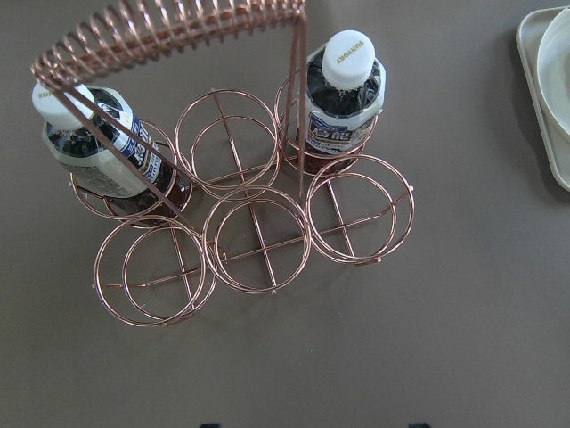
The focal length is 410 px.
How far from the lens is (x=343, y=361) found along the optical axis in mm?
423

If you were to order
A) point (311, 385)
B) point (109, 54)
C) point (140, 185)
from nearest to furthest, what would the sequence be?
point (109, 54)
point (140, 185)
point (311, 385)

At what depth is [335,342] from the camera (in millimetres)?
426

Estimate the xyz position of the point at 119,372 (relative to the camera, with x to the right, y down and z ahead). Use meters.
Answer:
(-0.169, 0.159, 0.422)

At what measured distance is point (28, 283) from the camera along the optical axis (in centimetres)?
43.7

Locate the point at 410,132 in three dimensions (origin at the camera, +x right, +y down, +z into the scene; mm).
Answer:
(139, -94, 463)

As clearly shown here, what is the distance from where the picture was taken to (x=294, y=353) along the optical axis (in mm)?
425

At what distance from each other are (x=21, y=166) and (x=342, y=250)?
14.37 inches

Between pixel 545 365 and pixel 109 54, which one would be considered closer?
pixel 109 54

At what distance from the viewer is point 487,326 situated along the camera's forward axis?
0.429 meters

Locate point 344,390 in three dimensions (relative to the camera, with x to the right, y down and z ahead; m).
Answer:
(0.059, 0.176, 0.419)

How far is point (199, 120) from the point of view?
46.4cm

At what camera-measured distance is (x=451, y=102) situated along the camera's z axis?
468 millimetres

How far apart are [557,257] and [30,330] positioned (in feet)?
1.836

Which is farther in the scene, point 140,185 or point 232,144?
point 232,144

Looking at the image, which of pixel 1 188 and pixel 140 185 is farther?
pixel 1 188

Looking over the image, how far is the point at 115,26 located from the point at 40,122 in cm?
39.7

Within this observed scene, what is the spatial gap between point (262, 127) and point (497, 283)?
29.8 centimetres

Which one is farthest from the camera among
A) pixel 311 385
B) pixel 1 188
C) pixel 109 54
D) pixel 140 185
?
pixel 1 188

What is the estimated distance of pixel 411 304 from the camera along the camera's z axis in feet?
1.420

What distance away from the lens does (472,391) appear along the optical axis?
418 mm

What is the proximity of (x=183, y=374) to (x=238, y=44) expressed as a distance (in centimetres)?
36.8

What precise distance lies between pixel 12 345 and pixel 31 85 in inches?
11.33
